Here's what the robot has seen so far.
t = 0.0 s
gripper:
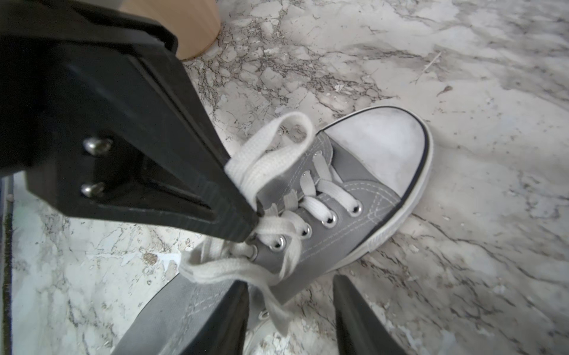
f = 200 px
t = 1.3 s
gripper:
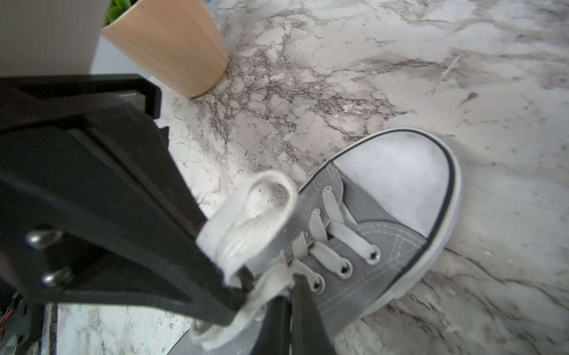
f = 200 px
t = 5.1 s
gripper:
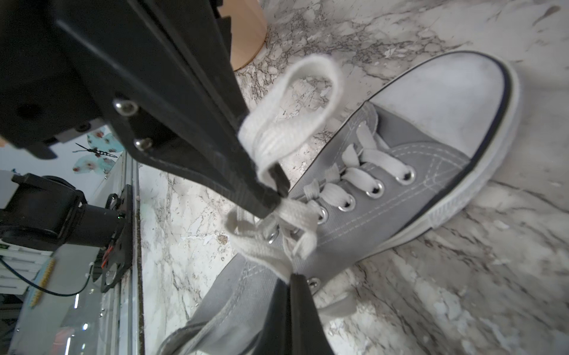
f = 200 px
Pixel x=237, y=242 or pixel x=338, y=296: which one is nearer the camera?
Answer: Pixel x=237, y=242 sits closer.
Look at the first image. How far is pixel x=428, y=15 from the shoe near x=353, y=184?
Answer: Straight line: 23.1 centimetres.
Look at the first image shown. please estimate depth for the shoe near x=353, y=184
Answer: I'd estimate 12.0 centimetres.
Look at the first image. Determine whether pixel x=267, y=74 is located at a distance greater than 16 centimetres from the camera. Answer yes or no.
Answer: yes
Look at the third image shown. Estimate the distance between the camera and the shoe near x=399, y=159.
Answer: It's about 10.5 centimetres away.
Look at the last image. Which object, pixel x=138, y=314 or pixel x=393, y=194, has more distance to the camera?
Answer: The farther one is pixel x=138, y=314.
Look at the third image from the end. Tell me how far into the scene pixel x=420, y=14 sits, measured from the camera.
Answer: 22.5 centimetres, roughly.
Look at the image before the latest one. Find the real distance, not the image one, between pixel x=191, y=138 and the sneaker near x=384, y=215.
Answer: Just about 27.4 centimetres.
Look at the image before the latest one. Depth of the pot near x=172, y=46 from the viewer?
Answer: The depth is 25.3 centimetres.
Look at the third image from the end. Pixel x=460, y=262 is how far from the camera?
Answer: That's 12.9 centimetres.
